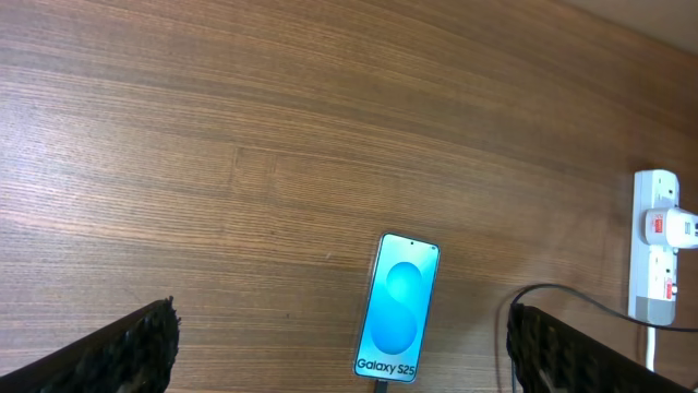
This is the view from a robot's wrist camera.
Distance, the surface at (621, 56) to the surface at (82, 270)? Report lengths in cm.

Best guess: 71.3 centimetres.

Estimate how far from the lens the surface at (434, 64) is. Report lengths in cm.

About 41.6 centimetres from the camera.

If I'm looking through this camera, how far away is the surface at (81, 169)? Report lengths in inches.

Estimated at 11.8 inches.

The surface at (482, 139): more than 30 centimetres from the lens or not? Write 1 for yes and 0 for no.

1

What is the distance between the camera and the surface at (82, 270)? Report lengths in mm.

It's roughly 293 millimetres from the lens.

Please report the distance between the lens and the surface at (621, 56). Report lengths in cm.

The surface at (621, 56) sits about 51.4 centimetres away.

